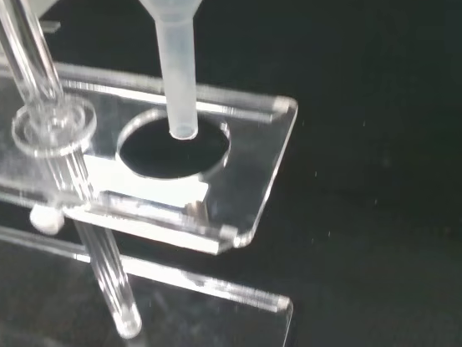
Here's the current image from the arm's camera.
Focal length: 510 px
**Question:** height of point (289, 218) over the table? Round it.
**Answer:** 0 cm.

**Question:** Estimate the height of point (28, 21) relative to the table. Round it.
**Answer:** 23 cm.

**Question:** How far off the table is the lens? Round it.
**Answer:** 31 cm.

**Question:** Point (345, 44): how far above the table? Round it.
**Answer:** 0 cm.

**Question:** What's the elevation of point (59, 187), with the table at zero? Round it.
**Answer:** 18 cm.

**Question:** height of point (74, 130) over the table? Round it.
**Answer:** 18 cm.

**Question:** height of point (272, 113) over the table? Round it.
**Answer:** 18 cm.

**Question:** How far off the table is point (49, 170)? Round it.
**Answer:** 18 cm.

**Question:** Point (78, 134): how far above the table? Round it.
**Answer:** 18 cm.

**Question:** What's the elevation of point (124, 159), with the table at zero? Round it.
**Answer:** 18 cm.

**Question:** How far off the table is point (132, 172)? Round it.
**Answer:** 18 cm.

